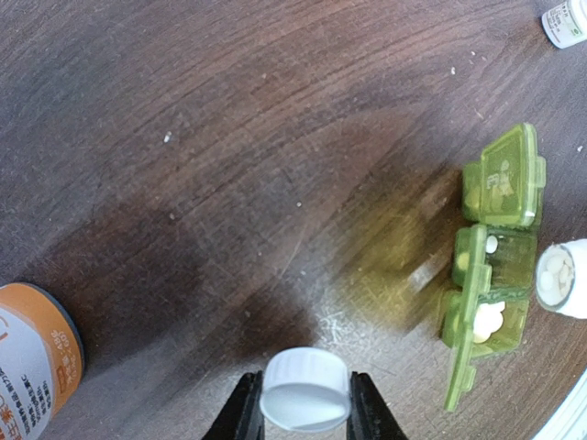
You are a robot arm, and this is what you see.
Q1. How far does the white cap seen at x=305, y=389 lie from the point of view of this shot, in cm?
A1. Roughly 7.8 centimeters

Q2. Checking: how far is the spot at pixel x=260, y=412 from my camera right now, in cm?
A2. Roughly 8.5 centimeters

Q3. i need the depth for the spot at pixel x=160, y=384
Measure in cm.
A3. Roughly 10.6 centimeters

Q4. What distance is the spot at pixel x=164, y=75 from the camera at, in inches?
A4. Roughly 3.9 inches

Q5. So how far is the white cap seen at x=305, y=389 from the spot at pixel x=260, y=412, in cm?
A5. Roughly 2.1 centimeters

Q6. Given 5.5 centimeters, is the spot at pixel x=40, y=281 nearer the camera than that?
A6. Nope

